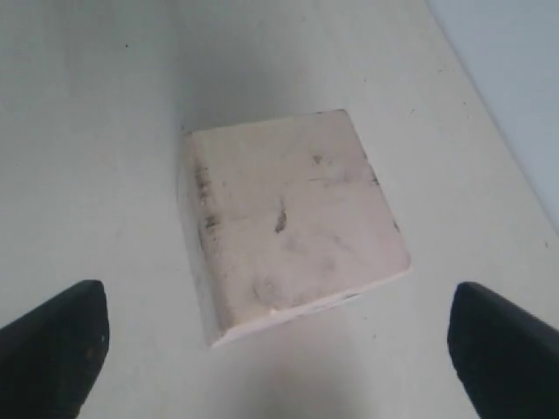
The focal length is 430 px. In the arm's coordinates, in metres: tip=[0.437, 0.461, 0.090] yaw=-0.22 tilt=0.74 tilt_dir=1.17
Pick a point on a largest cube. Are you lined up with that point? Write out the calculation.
Largest cube: pixel (293, 217)
Spot straight below the gripper: (259, 316)
Error right in the image ≈ 0.012 m
Error up in the image ≈ 0.038 m
Image right, in the arm's axes = (cos(yaw), sin(yaw)) = (cos(-0.22), sin(-0.22)) = (0.976, -0.218)
Image up, in the arm's axes = (-sin(yaw), cos(yaw)) = (0.218, 0.976)
Move = error right * image right + error up * image up = 0.012 * (0.976, -0.218) + 0.038 * (0.218, 0.976) = (0.020, 0.034) m
New position = tip + move = (0.437, 0.461) + (0.020, 0.034) = (0.457, 0.495) m
Length of the move = sqrt(0.020^2 + 0.034^2) = 0.039 m
Lined up (within 0.02 m)? 0.039 >= 0.02, so no
